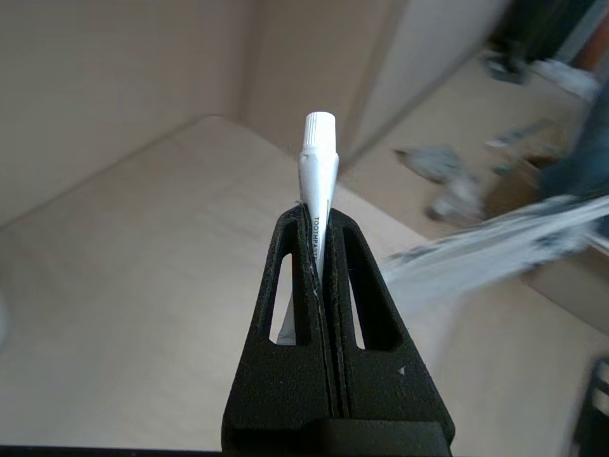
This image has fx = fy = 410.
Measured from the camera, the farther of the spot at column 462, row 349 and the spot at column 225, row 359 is the spot at column 462, row 349.
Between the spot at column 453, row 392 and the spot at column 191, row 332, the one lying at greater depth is the spot at column 453, row 392.
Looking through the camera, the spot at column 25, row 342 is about 10.7 inches away.
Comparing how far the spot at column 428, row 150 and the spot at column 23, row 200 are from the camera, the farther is the spot at column 428, row 150.
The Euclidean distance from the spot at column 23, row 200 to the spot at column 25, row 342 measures 5.0 inches.
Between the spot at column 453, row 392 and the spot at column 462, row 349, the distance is 5.8 inches.
